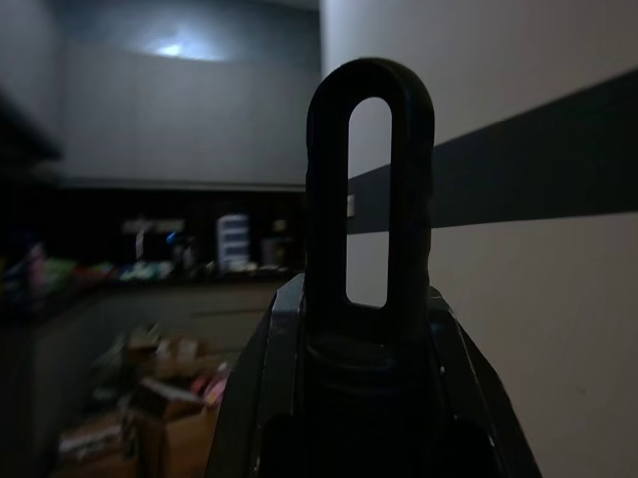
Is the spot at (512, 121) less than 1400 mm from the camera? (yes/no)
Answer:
yes
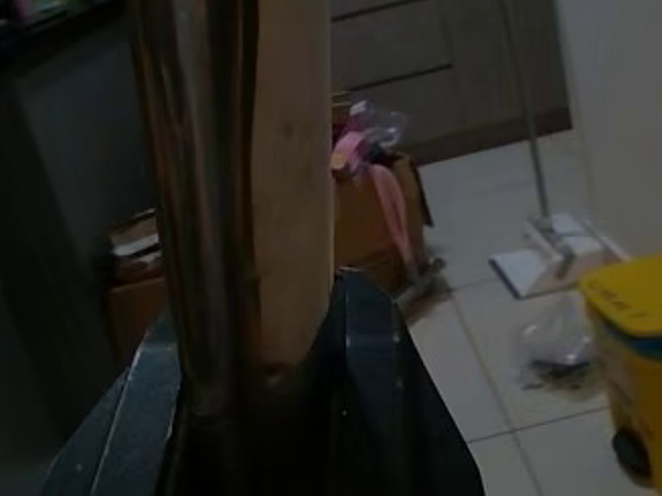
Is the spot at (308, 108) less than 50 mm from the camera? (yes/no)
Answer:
no
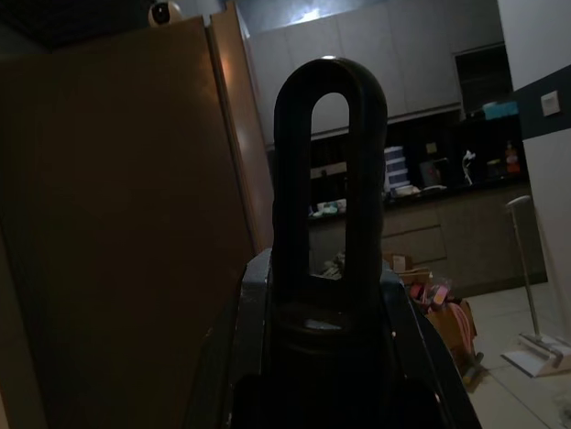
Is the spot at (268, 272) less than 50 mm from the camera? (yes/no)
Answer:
no
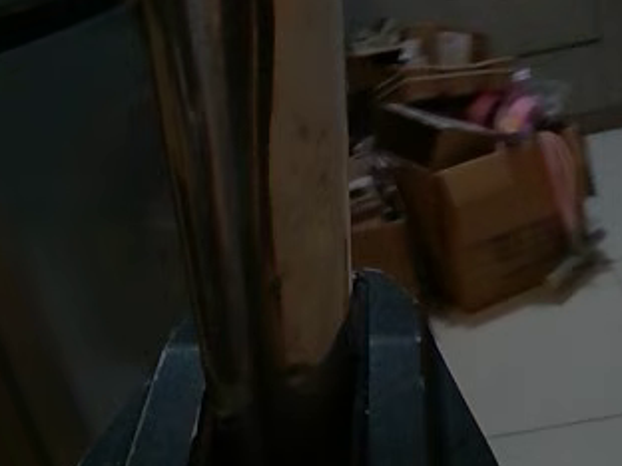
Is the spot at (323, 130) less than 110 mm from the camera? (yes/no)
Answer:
yes
